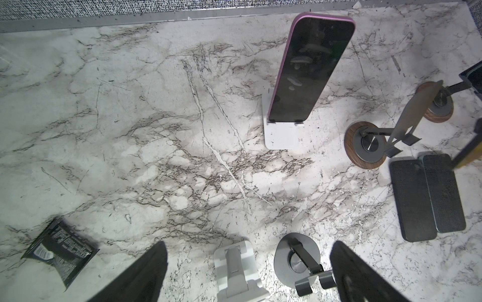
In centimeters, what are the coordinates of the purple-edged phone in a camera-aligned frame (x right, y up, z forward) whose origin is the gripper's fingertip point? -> [7.9, 17.3, 8.8]
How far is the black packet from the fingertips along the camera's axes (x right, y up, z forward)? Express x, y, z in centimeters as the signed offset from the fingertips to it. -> [-26.9, -7.1, 14.3]
